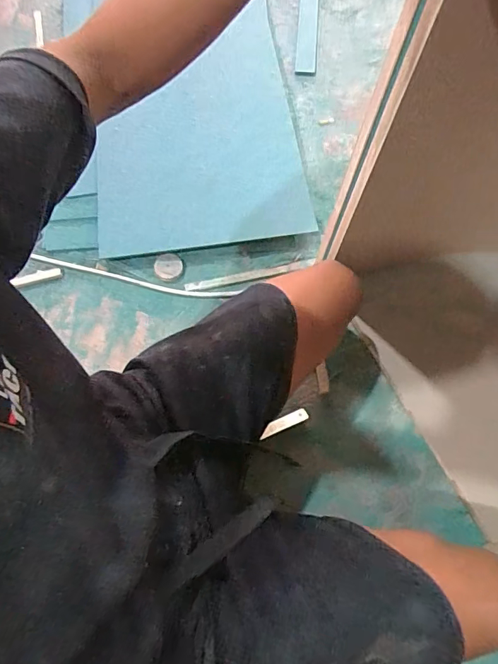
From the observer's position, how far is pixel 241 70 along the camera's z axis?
1141 mm

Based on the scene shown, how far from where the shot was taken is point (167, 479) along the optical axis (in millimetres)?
482

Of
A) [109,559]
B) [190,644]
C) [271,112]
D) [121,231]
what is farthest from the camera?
[271,112]

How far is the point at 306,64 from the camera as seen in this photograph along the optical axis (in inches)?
46.85

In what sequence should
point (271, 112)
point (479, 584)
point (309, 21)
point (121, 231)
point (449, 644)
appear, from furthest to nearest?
point (309, 21), point (271, 112), point (121, 231), point (479, 584), point (449, 644)

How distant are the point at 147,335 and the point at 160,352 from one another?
320 mm

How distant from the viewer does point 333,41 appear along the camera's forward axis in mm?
1271

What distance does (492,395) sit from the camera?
848mm

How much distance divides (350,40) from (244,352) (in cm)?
115.4

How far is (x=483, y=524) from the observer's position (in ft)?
2.49

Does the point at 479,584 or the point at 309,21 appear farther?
the point at 309,21

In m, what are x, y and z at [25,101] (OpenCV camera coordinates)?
(-0.154, -0.159, 0.296)

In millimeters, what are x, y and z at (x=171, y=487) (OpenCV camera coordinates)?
(-84, 167, 480)

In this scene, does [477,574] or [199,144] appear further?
[199,144]

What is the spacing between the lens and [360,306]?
87.2cm

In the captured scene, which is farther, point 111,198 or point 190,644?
point 111,198

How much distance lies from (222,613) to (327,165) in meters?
0.95

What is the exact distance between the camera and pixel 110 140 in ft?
3.45

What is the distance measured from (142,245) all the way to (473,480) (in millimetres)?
775

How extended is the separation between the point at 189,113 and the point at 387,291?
0.65m

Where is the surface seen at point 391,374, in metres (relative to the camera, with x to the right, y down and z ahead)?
(0.274, 0.081, 0.865)

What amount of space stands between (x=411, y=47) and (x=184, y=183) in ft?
2.16

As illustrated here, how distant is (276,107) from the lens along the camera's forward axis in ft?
3.73
